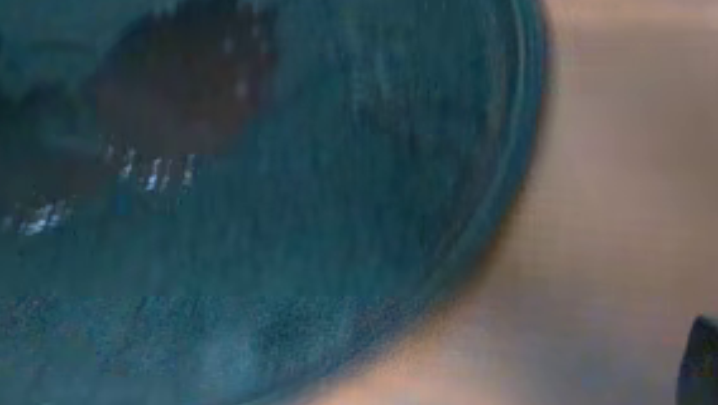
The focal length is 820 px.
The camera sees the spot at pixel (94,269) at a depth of 14 in.
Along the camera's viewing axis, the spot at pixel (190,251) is 14 in out.
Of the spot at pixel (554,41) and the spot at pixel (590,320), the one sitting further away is the spot at pixel (554,41).
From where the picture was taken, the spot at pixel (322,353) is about 12 in away.
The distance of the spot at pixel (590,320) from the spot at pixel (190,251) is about 6 in.
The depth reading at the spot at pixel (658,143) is 14 in.
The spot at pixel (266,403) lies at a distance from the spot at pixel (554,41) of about 8 in.
